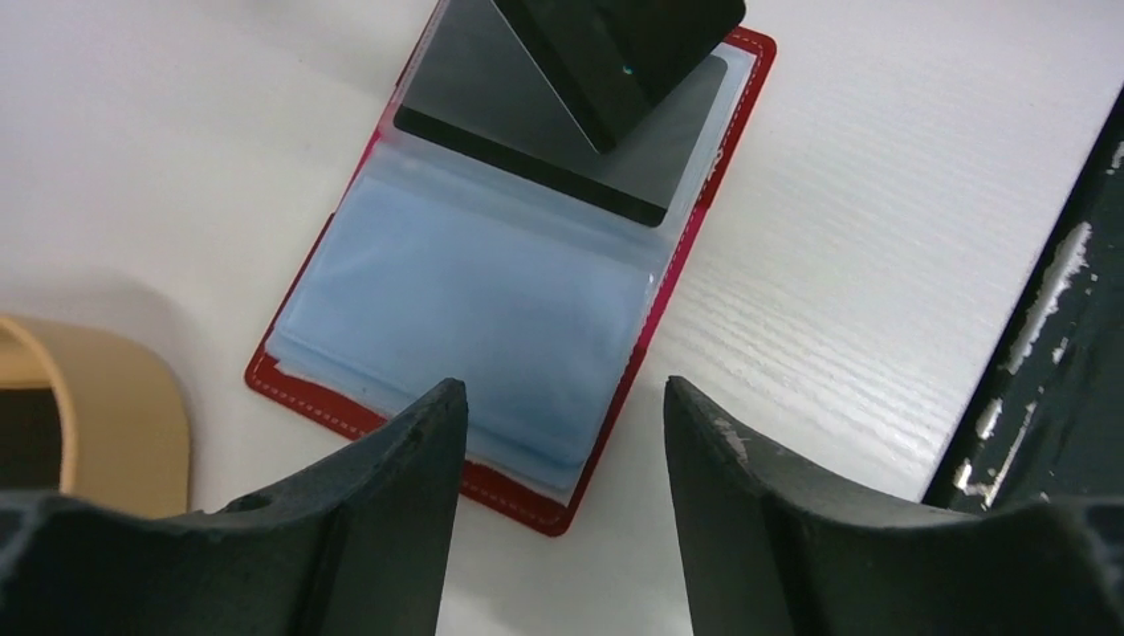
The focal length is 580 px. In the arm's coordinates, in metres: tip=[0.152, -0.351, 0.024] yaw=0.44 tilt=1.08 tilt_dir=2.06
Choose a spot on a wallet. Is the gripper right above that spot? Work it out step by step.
Wallet: at (489, 272)
Spot straight below the gripper: (568, 393)
Gap right in the image ≈ -0.024 m
Gap up in the image ≈ 0.037 m
Image right, in the arm's axes = (cos(yaw), sin(yaw)) = (cos(0.44), sin(0.44)) = (0.905, 0.426)
Image up, in the arm's axes = (-sin(yaw), cos(yaw)) = (-0.426, 0.905)
Move = gap right × image right + gap up × image up = -0.024 × (0.905, 0.426) + 0.037 × (-0.426, 0.905) = (-0.037, 0.023) m
New position = tip + move = (0.152, -0.351) + (-0.037, 0.023) = (0.115, -0.328) m
Distance to move = √((-0.037)² + 0.023²) = 0.044 m
Lined up (within 0.02 m)? 0.044 ≥ 0.02, so no
